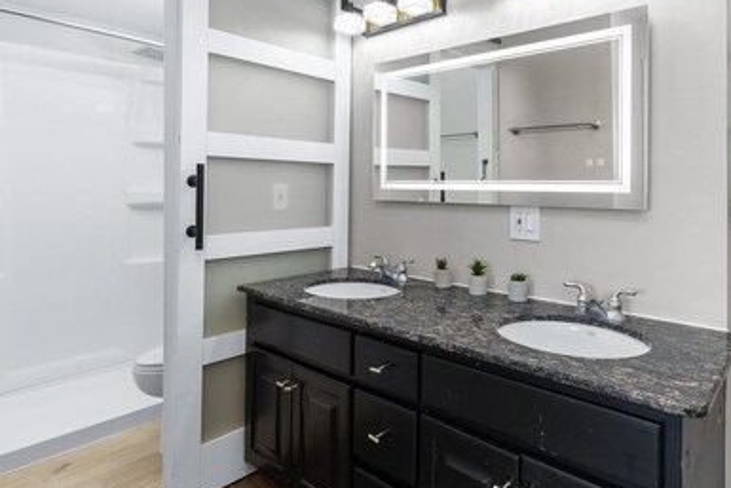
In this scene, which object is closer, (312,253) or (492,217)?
(492,217)

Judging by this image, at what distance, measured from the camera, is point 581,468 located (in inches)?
43.5

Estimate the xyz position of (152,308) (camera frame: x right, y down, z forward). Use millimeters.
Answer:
(-1331, 396, 3675)

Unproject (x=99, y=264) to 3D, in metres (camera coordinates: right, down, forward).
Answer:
(-1.56, 0.10, 3.47)

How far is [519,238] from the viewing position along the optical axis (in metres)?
1.79

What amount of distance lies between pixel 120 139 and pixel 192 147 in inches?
66.8

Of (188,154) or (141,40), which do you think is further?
(141,40)

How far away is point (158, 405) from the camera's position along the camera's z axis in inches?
117

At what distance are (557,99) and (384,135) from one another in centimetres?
85

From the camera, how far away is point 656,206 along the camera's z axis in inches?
56.1

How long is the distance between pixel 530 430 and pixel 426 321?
0.47 metres

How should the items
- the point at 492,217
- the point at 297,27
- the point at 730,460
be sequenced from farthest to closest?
the point at 297,27, the point at 492,217, the point at 730,460

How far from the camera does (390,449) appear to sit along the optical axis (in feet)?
5.16

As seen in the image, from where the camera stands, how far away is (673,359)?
3.77 ft

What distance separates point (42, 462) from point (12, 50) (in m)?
2.11

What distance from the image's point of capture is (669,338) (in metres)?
1.29

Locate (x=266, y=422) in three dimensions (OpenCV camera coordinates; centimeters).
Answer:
(-35, 68, 213)

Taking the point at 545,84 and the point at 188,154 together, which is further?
the point at 188,154

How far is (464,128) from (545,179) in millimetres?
430

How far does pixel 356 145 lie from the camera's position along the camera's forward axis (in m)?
2.46

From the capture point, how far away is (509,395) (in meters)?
1.22

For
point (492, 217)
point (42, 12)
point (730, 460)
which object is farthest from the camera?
point (42, 12)

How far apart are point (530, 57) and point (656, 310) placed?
0.96 metres
